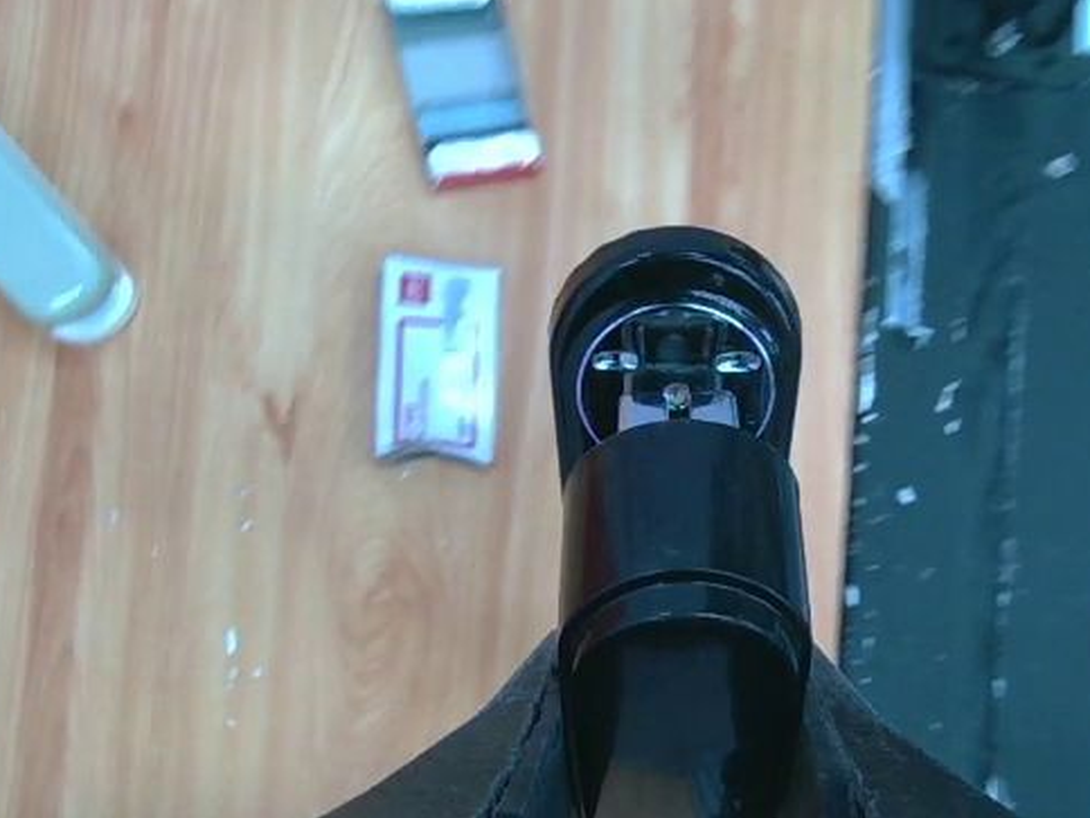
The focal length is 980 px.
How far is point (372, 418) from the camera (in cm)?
33.3
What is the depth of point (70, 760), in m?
0.308
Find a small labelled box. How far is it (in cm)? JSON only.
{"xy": [478, 57], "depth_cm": 33.9}
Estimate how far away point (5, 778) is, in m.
0.304
